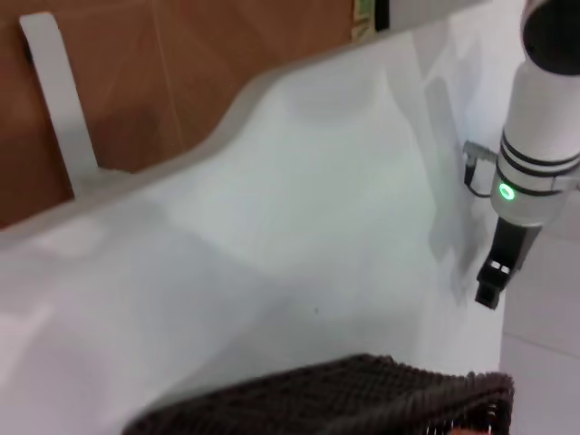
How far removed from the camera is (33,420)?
0.683 ft

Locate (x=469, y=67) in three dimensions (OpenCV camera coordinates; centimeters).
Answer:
(14.3, -12.4, 45.5)

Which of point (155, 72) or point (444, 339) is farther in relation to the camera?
point (155, 72)

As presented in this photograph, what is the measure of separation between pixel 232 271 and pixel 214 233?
2.6 centimetres

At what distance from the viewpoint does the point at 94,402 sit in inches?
9.00

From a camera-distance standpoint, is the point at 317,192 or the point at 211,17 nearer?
the point at 317,192

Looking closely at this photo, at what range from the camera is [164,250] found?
9.47 inches

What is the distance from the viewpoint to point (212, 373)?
28.2 centimetres

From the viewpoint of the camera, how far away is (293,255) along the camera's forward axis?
316mm

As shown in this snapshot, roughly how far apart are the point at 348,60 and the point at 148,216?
158 mm

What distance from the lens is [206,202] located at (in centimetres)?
25.4

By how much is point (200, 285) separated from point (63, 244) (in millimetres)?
75

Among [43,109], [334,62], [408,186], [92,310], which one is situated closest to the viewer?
[92,310]

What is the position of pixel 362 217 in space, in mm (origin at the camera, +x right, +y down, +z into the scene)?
(44, -1, 369)

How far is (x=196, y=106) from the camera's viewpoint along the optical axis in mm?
948

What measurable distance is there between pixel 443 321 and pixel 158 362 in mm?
347

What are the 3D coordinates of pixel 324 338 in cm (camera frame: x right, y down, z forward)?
(1.9, 7.9, 36.3)

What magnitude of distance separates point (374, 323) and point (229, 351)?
15.9 cm

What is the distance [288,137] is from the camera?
29.1 cm

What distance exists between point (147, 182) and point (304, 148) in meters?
0.104

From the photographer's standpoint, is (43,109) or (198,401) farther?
(43,109)

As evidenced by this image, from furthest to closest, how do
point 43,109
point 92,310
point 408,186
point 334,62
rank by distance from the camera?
point 43,109 > point 408,186 > point 334,62 > point 92,310

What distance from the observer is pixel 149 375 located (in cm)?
24.9
